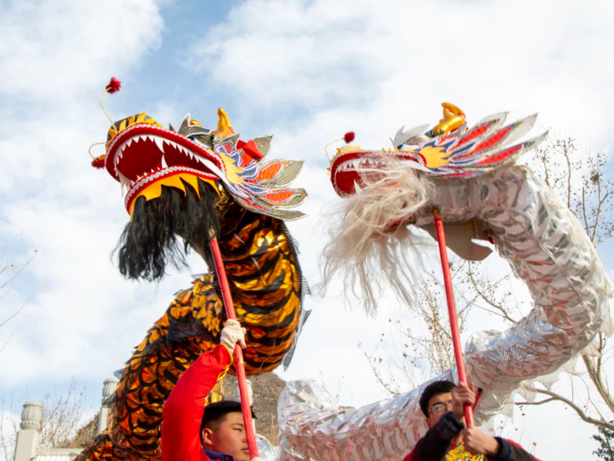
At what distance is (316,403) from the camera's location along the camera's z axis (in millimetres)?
3791

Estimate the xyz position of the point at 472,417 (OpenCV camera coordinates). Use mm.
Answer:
(524, 593, 2374)

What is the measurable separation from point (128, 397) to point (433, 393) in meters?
1.64

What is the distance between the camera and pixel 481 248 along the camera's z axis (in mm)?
3019

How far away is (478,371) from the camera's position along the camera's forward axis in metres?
3.13

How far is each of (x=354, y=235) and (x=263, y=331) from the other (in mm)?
913

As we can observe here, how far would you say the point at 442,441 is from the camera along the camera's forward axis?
2354 millimetres

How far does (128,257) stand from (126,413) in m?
0.97

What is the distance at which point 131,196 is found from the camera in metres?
3.22

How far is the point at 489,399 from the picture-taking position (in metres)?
3.17

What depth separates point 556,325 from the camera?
2864 millimetres

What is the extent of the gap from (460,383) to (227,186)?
57.7 inches

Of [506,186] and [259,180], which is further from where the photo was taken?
[259,180]

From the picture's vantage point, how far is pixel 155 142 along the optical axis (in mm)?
3239

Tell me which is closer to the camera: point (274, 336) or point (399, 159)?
point (399, 159)

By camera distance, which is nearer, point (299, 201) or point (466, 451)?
point (466, 451)

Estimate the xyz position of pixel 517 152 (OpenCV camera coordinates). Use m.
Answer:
(0.77, -0.29, 2.75)

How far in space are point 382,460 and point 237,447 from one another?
0.96m

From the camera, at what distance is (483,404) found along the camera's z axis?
3.17 m

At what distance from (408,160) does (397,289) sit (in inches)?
20.1

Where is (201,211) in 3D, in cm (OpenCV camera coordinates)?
(-45, -8, 324)
